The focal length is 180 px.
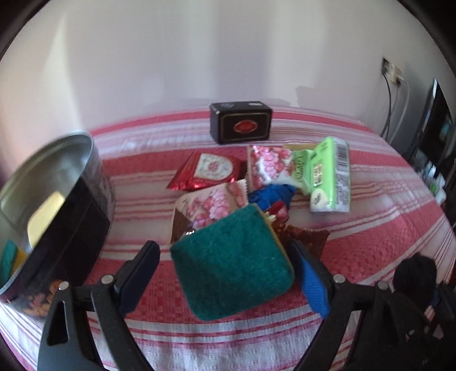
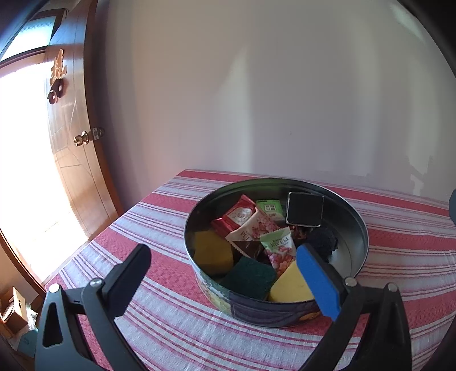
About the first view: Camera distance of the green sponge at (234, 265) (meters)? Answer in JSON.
{"value_m": 0.095}

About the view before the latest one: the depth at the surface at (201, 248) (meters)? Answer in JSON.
{"value_m": 0.104}

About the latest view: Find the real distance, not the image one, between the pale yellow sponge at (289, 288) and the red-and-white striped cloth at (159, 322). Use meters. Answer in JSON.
{"value_m": 0.168}

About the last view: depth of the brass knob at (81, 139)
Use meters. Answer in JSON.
{"value_m": 0.612}

